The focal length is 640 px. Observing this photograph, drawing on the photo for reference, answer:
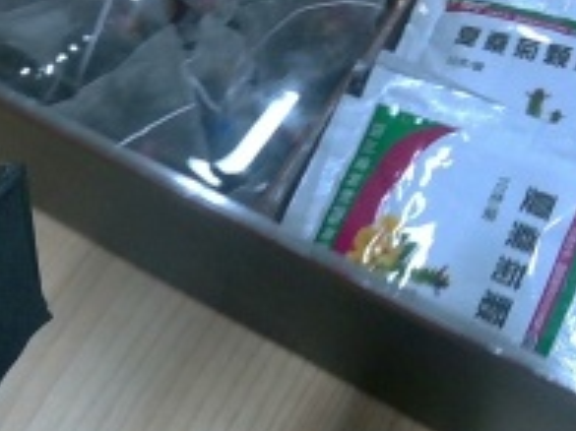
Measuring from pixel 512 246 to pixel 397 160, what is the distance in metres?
0.036

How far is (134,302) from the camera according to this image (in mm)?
201

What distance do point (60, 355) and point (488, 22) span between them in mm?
164

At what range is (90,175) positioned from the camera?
167 mm

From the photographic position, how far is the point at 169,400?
0.612 ft

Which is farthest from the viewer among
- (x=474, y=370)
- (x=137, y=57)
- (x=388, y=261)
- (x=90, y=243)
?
(x=90, y=243)

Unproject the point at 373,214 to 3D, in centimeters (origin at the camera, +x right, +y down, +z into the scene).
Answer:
(2.2, -0.1, 16.6)

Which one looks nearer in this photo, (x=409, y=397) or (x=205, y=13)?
(x=409, y=397)

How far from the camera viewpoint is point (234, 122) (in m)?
0.178

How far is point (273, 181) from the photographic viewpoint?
0.555 ft

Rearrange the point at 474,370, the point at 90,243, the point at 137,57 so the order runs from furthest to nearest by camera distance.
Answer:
the point at 90,243
the point at 137,57
the point at 474,370

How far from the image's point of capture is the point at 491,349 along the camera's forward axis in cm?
13.0

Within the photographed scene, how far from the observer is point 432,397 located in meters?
0.163

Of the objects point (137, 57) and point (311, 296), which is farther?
point (137, 57)

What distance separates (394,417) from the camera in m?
0.185

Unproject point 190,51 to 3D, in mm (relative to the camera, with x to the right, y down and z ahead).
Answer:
(-29, -49, 189)

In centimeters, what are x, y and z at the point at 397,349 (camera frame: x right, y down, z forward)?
(2.5, 3.1, 15.2)

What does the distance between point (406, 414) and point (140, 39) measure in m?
0.132

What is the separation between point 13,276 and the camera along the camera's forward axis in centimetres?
8.2

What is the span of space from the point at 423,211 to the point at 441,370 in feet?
0.127

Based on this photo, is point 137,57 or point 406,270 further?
point 137,57

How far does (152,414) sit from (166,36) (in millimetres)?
109
